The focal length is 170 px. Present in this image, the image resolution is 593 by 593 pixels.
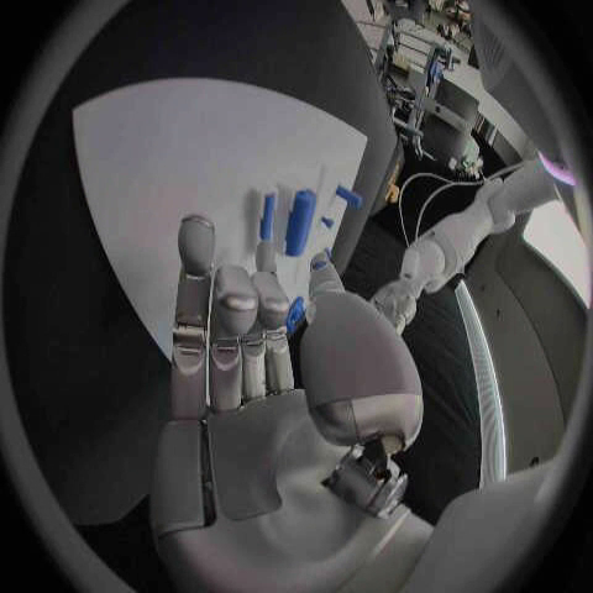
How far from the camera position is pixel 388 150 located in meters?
0.428

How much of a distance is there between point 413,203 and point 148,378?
9.950ft

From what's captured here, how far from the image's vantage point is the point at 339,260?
56.4cm

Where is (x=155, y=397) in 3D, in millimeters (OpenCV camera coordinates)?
(-154, 92, 135)

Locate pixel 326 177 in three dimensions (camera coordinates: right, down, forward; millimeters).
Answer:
(49, -132, 206)

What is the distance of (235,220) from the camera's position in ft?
0.425

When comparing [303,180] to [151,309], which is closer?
[151,309]

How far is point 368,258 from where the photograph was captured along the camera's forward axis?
179.0 cm

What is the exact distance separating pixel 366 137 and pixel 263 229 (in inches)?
11.03

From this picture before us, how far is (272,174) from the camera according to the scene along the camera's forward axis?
134 millimetres

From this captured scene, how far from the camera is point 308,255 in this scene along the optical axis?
0.953 feet

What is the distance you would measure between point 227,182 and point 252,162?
0.024 metres

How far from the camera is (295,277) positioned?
0.994ft

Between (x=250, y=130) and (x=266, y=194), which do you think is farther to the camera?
(x=266, y=194)

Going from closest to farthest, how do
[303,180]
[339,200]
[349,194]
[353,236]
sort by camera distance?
[303,180] < [349,194] < [339,200] < [353,236]

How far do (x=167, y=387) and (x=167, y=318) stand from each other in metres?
0.086

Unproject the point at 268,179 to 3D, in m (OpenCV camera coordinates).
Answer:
(-0.021, -0.083, 0.134)

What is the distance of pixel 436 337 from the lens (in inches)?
46.77

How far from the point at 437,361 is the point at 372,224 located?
1791mm

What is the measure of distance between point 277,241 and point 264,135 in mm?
98

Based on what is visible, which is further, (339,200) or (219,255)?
(339,200)

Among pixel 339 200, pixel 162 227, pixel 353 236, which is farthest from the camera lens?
pixel 353 236

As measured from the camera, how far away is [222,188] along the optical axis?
4.13 inches
